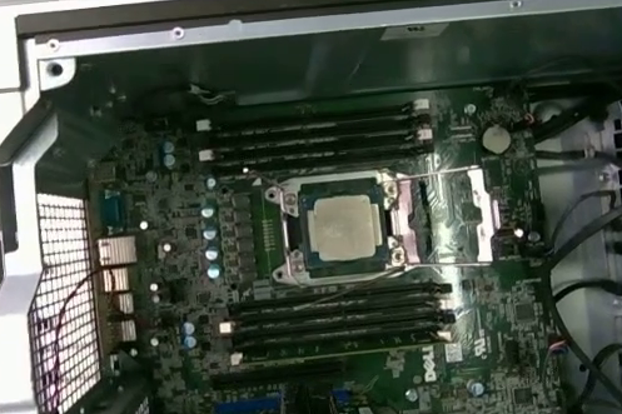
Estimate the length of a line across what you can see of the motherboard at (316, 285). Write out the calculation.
True size ≈ 29.8 cm
Edges: (101, 290), (537, 281)
Size in pixels = √((537 − 101)² + (290 − 281)²) = 436 px
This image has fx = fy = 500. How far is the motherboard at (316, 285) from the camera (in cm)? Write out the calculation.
Depth = focal length × true size / size in pixels = 500 × 29.8 / 436 = 34.2 cm
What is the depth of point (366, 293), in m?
0.343
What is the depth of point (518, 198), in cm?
35.2
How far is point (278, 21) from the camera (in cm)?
19.8
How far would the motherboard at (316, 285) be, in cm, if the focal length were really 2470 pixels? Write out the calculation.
Depth = focal length × true size / size in pixels = 2470 × 29.8 / 436 = 168.8 cm
